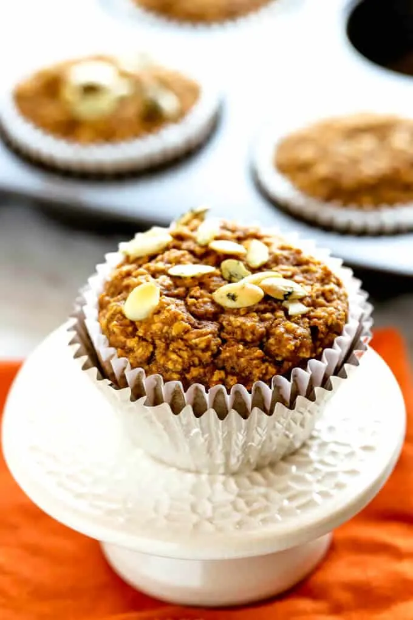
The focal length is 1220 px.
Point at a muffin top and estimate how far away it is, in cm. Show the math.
Pixel: (219, 303)
Endpoints: (100, 298), (347, 310)
Span in the image = sqrt((347 - 100)^2 + (310 - 298)^2) = 247 px
Actual span: about 6.1 cm
Depth = focal length * actual span / span in the image = 1220 * 6.1 / 247 = 30.1 cm
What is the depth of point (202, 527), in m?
0.297
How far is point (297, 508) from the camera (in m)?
0.302
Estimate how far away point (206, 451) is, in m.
0.310
